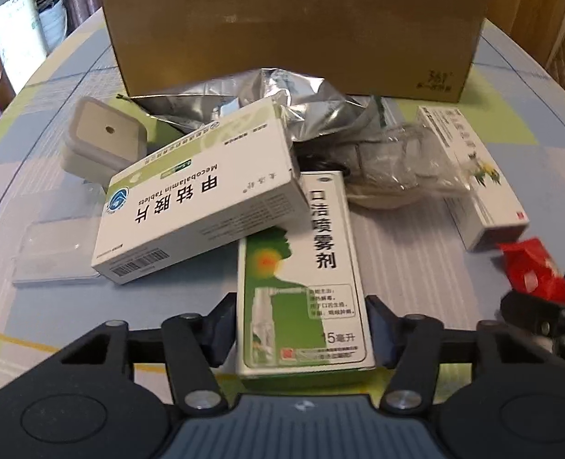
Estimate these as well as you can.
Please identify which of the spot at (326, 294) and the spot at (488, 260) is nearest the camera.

Closer: the spot at (326, 294)

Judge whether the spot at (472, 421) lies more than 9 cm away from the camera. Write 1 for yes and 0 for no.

0

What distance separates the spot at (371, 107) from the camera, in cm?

Approximately 20.0 cm.

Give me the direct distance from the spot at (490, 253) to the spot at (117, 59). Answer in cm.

Around 35.1 cm.

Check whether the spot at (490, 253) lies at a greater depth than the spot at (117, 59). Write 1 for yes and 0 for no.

0

